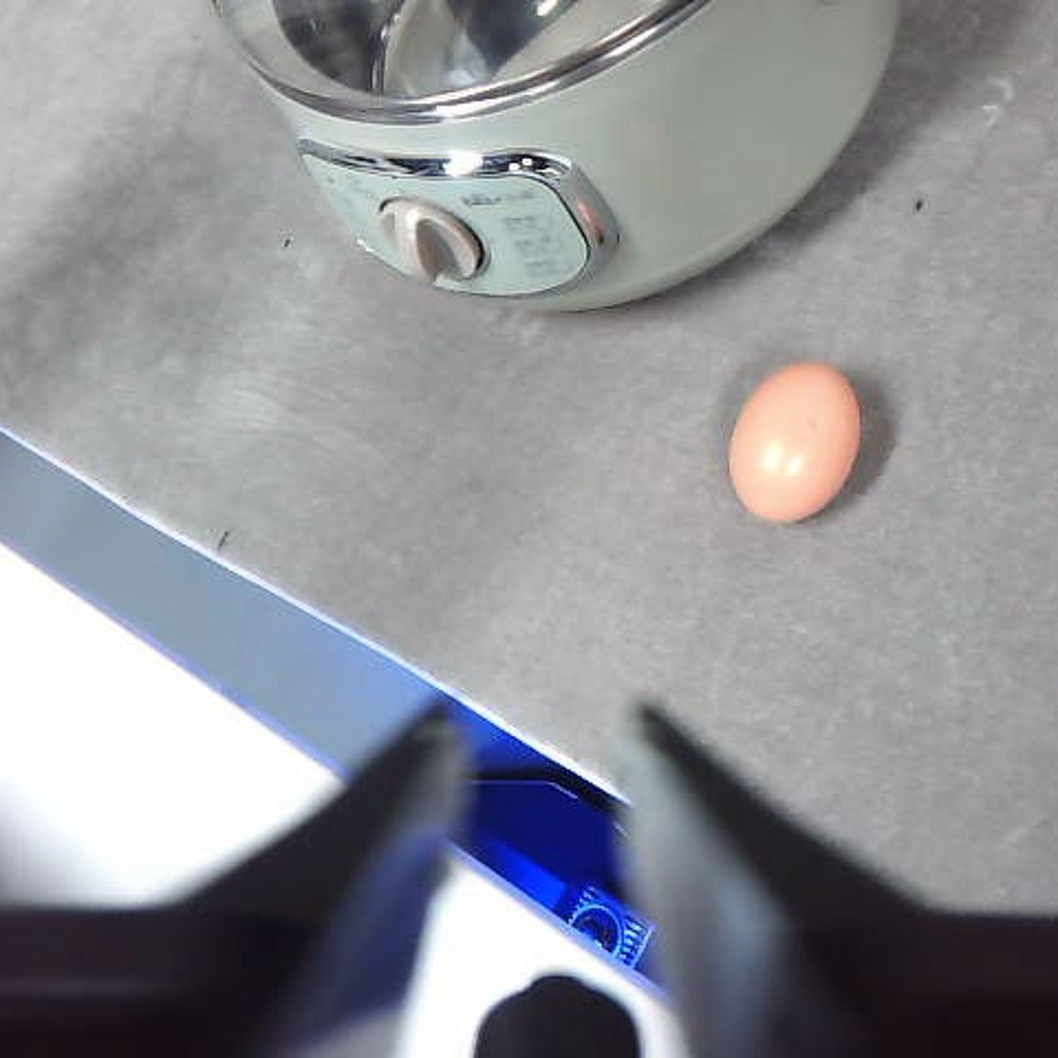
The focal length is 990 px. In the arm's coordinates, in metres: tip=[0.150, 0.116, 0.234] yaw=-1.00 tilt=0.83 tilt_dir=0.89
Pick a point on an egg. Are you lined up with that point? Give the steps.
Egg: at (796, 435)
Going straight down, the gripper lands at: (750, 860)
Error right in the picture ~ 0.031 m
Error up in the picture ~ 0.135 m
Picture right, in the arm's axes = (cos(yaw), sin(yaw)) = (cos(-1.00), sin(-1.00)) = (0.540, -0.841)
Picture up, in the arm's axes = (-sin(yaw), cos(yaw)) = (0.841, 0.540)
Move = error right * picture right + error up * picture up = 0.031 * (0.540, -0.841) + 0.135 * (0.841, 0.540) = (0.130, 0.047) m
New position = tip + move = (0.150, 0.116) + (0.130, 0.047) = (0.280, 0.163) m
Distance to move = sqrt(0.130**2 + 0.047**2) = 0.138 m
Lined up (within 0.02 m)? 0.138 >= 0.02, so no
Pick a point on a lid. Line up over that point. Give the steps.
Lid: at (380, 60)
Going straight down, the gripper lands at: (750, 860)
Error right in the picture ~ -0.136 m
Error up in the picture ~ 0.347 m
Picture right, in the arm's axes = (cos(yaw), sin(yaw)) = (cos(-1.00), sin(-1.00)) = (0.540, -0.841)
Picture up, in the arm's axes = (-sin(yaw), cos(yaw)) = (0.841, 0.540)
Move = error right * picture right + error up * picture up = -0.136 * (0.540, -0.841) + 0.347 * (0.841, 0.540) = (0.218, 0.302) m
New position = tip + move = (0.150, 0.116) + (0.218, 0.302) = (0.368, 0.418) m
Distance to move = sqrt(0.218**2 + 0.302**2) = 0.372 m
Lined up before the move (within 0.02 m)? 0.372 >= 0.02, so no
